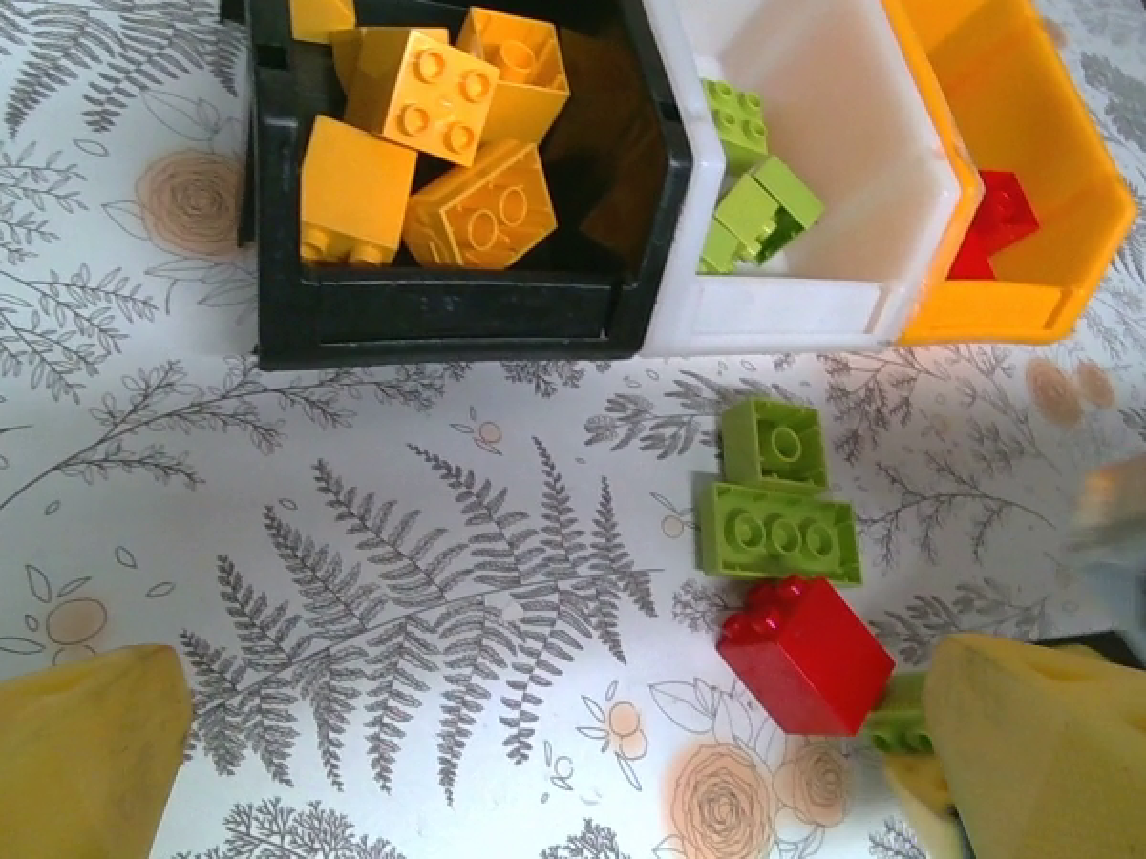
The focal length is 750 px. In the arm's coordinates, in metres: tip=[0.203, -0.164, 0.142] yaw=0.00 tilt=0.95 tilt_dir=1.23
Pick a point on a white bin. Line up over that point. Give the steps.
White bin: at (822, 306)
Where the gripper would land: (353, 705)
Gap right in the picture ~ 0.152 m
Gap up in the picture ~ 0.138 m
Picture right, in the arm's axes = (cos(yaw), sin(yaw)) = (cos(0.00), sin(0.00)) = (1.000, 0.000)
Picture up, in the arm's axes = (-sin(yaw), cos(yaw)) = (0.000, 1.000)
Move = gap right * picture right + gap up * picture up = 0.152 * (1.000, 0.000) + 0.138 * (0.000, 1.000) = (0.152, 0.138) m
Target = tip + move = (0.203, -0.164) + (0.152, 0.138) = (0.355, -0.026) m
Length of the move = sqrt(0.152**2 + 0.138**2) = 0.205 m
Lined up to begin with (within 0.02 m)? 0.205 >= 0.02, so no
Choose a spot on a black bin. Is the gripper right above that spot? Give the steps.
Black bin: at (440, 306)
Where the gripper would land: (353, 705)
Gap right in the picture ~ 0.006 m
Gap up in the picture ~ 0.103 m
Picture right, in the arm's axes = (cos(yaw), sin(yaw)) = (cos(0.00), sin(0.00)) = (1.000, 0.000)
Picture up, in the arm's axes = (-sin(yaw), cos(yaw)) = (0.000, 1.000)
Move = gap right * picture right + gap up * picture up = 0.006 * (1.000, 0.000) + 0.103 * (0.000, 1.000) = (0.006, 0.103) m
Target = tip + move = (0.203, -0.164) + (0.006, 0.103) = (0.209, -0.061) m
Length of the move = sqrt(0.006**2 + 0.103**2) = 0.103 m
Lined up (within 0.02 m)? 0.103 >= 0.02, so no
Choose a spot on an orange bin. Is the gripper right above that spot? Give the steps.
Orange bin: at (1013, 306)
Where the gripper would land: (353, 705)
Gap right in the picture ~ 0.267 m
Gap up in the picture ~ 0.164 m
Picture right, in the arm's axes = (cos(yaw), sin(yaw)) = (cos(0.00), sin(0.00)) = (1.000, 0.000)
Picture up, in the arm's axes = (-sin(yaw), cos(yaw)) = (0.000, 1.000)
Move = gap right * picture right + gap up * picture up = 0.267 * (1.000, 0.000) + 0.164 * (0.000, 1.000) = (0.267, 0.164) m
Target = tip + move = (0.203, -0.164) + (0.267, 0.164) = (0.470, 0.000) m
Length of the move = sqrt(0.267**2 + 0.164**2) = 0.313 m
Lined up (within 0.02 m)? 0.313 >= 0.02, so no
